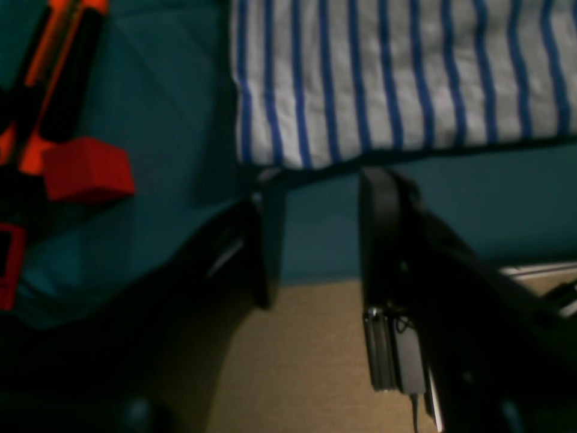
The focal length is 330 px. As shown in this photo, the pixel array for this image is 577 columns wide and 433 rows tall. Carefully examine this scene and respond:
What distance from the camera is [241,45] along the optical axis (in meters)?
0.203

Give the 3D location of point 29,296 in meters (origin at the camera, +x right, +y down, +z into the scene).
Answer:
(-0.173, 0.054, 0.243)

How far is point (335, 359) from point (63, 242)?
32.82 inches

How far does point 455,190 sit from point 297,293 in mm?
830

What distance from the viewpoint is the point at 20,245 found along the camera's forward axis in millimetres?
242

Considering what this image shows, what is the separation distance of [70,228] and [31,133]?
0.205ft

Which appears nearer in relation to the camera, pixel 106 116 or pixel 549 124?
pixel 549 124

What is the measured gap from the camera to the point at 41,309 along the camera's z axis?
243mm

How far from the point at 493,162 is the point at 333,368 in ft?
2.881

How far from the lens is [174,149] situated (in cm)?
22.3

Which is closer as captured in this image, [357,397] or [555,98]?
[555,98]

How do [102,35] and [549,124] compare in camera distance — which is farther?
[102,35]

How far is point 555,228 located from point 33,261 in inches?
12.90

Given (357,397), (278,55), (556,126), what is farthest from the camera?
(357,397)

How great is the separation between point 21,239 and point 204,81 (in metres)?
0.163

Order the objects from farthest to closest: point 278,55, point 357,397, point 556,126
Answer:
point 357,397
point 278,55
point 556,126

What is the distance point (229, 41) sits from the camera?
0.711 ft

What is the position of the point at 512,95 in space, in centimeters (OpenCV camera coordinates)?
(12.5, -6.7, 16.6)

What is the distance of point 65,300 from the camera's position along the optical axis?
0.237 meters

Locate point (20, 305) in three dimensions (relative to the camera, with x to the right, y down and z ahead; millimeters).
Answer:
(-180, 61, 245)

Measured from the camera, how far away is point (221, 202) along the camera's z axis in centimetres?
21.2

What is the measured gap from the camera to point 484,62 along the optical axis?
0.568 feet

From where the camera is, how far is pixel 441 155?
0.589 ft
